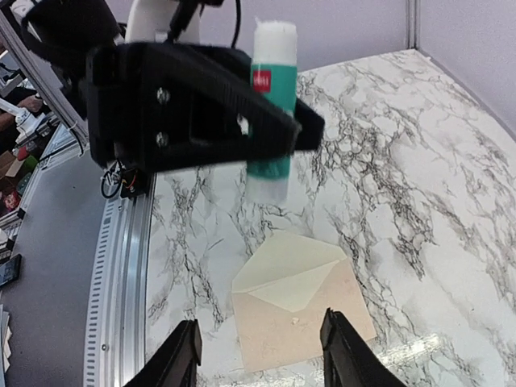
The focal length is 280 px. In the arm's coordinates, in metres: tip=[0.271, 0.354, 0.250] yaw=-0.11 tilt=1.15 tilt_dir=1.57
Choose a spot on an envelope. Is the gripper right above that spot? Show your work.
Envelope: at (302, 310)
Spot straight below the gripper: (305, 364)
Gap right in the image ≈ 0.002 m
Gap up in the image ≈ 0.069 m
Image right, in the arm's axes = (cos(yaw), sin(yaw)) = (cos(-0.11), sin(-0.11)) = (0.994, -0.110)
Image up, in the arm's axes = (-sin(yaw), cos(yaw)) = (0.110, 0.994)
Move = gap right × image right + gap up × image up = 0.002 × (0.994, -0.110) + 0.069 × (0.110, 0.994) = (0.010, 0.068) m
Goal = tip + move = (0.271, 0.354) + (0.010, 0.068) = (0.281, 0.422) m
Length of the move = √(0.010² + 0.068²) = 0.069 m
Lined up (within 0.02 m)? 0.069 ≥ 0.02, so no
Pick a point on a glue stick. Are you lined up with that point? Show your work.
Glue stick: at (279, 83)
Spot straight below the gripper: (305, 364)
Gap right in the image ≈ 0.024 m, ignoring height (the point only appears left of the landing spot because of the viewpoint)
Gap up in the image ≈ 0.077 m
Image right, in the arm's axes = (cos(yaw), sin(yaw)) = (cos(-0.11), sin(-0.11)) = (0.994, -0.110)
Image up, in the arm's axes = (-sin(yaw), cos(yaw)) = (0.110, 0.994)
Move = gap right × image right + gap up × image up = 0.024 × (0.994, -0.110) + 0.077 × (0.110, 0.994) = (0.032, 0.074) m
Goal = tip + move = (0.271, 0.354) + (0.032, 0.074) = (0.303, 0.428) m
Length of the move = √(0.032² + 0.074²) = 0.081 m
Lined up (within 0.02 m)? 0.081 ≥ 0.02, so no
